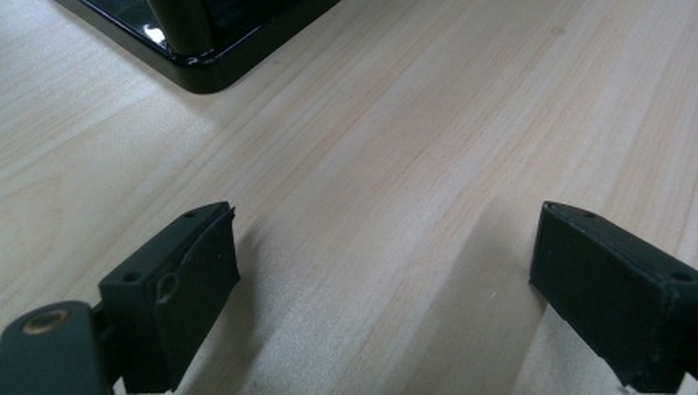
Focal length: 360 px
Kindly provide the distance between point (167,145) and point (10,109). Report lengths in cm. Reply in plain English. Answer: Approximately 6.2 centimeters.
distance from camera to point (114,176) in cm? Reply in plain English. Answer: About 11.5 centimeters from the camera.
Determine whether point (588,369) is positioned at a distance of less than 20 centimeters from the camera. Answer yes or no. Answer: Yes.
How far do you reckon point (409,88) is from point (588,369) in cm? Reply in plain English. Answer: That's roughly 10.3 centimeters.
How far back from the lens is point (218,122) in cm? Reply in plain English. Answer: Looks like 12.6 centimeters.
